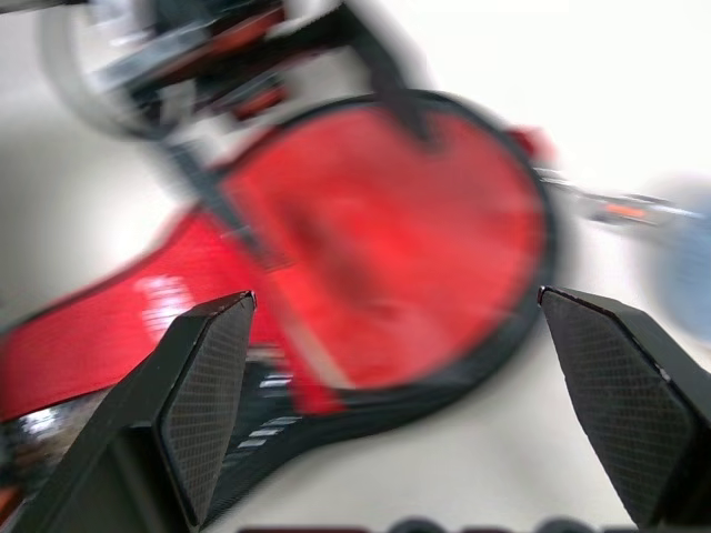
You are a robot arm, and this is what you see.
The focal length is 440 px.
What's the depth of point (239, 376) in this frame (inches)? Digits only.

3.7

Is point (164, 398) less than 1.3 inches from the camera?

no

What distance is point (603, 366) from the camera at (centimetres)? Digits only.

7.8

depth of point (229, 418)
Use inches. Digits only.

3.4

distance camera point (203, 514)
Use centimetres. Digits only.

7.2

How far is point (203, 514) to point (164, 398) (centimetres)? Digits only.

2.5

